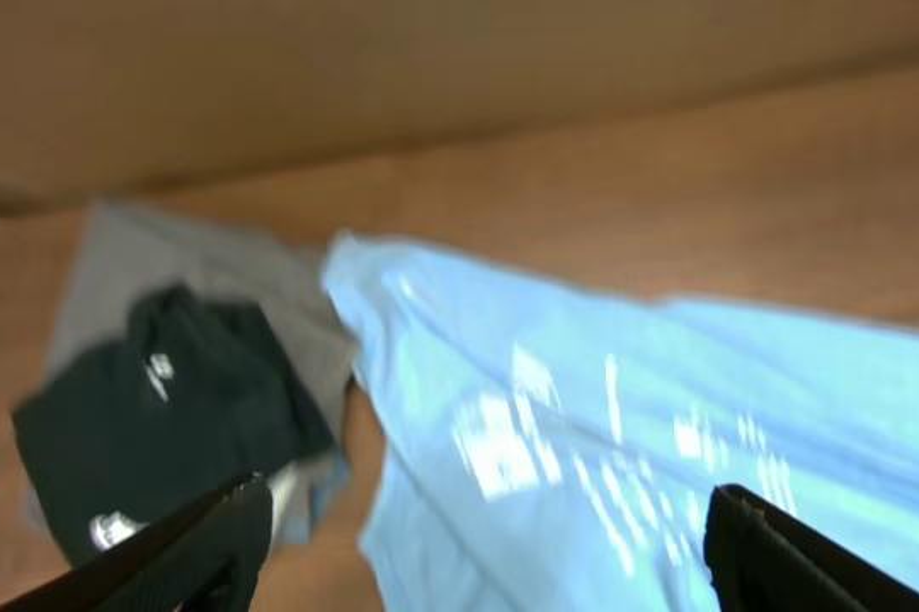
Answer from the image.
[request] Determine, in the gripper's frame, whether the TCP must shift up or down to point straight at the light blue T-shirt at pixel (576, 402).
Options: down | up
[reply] down
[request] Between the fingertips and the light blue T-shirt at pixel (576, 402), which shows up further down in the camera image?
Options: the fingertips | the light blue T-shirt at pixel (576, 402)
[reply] the fingertips
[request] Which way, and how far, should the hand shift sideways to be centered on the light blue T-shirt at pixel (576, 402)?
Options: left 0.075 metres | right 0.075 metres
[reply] right 0.075 metres
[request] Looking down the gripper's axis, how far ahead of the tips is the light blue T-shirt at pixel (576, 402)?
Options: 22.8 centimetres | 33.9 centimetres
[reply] 33.9 centimetres
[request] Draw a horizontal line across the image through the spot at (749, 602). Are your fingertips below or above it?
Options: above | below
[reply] above
